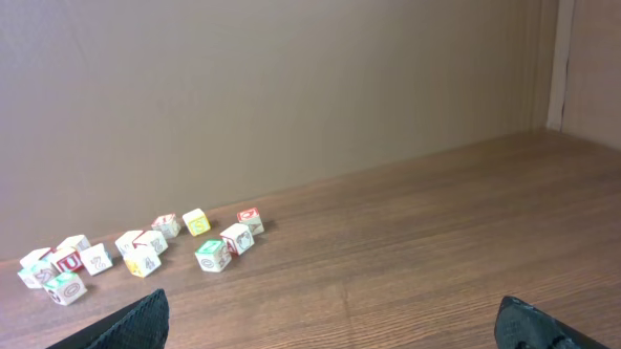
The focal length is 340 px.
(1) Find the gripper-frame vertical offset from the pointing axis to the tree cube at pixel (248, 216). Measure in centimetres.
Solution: In the gripper's own frame, the vertical correction needed to align with the tree cube at pixel (248, 216) is 17.2 cm down.
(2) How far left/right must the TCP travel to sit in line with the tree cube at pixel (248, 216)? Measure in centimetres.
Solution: Probably 12.5 cm to the left.
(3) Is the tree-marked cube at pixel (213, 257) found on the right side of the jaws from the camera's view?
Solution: no
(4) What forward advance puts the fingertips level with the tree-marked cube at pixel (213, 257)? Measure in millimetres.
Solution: 281 mm along the approach axis.
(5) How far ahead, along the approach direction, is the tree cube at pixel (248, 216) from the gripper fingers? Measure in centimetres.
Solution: It's 36.0 cm.
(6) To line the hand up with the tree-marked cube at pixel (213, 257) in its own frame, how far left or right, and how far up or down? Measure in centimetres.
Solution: Go 15.3 cm to the left and 18.8 cm down.
